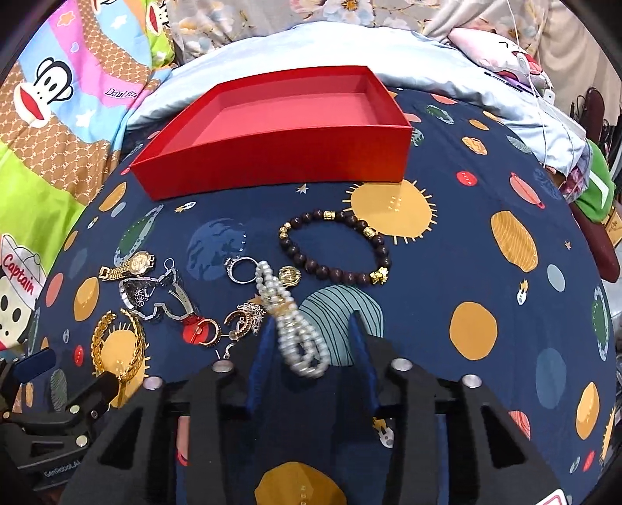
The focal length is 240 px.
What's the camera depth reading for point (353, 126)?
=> 139 mm
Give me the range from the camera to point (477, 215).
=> 155 mm
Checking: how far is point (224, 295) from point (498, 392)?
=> 176 mm
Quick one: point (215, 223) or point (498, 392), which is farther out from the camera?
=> Point (215, 223)
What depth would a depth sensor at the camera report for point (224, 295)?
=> 142 mm
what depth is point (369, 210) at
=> 165 mm
